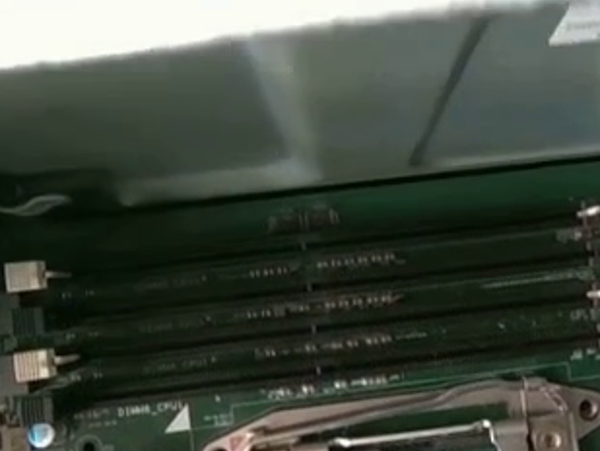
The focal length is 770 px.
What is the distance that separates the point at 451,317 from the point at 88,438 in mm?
95

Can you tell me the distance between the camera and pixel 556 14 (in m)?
0.09

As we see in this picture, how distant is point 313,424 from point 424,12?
0.15m

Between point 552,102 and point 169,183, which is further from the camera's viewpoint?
point 169,183

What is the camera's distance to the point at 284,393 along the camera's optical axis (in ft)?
0.63

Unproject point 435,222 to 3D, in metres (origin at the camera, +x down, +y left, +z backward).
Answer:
(-0.001, -0.035, -0.193)

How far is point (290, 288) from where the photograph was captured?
19.1 centimetres

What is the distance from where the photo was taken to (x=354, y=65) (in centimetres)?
10.3

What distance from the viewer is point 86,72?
10.8 centimetres

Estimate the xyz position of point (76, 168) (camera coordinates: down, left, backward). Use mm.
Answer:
(-12, 47, -170)

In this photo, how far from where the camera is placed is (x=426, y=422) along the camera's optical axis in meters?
0.19

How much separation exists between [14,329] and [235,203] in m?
0.06

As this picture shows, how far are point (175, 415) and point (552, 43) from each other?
0.14 meters

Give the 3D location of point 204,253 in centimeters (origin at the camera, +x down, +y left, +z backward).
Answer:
(0.7, 2.3, -19.6)

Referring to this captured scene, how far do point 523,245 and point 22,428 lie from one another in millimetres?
132

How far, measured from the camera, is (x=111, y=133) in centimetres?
14.1

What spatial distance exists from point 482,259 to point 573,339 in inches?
1.19

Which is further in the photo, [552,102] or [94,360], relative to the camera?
[94,360]

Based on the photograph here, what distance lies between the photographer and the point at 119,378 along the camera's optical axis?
0.639ft

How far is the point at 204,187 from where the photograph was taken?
192 millimetres
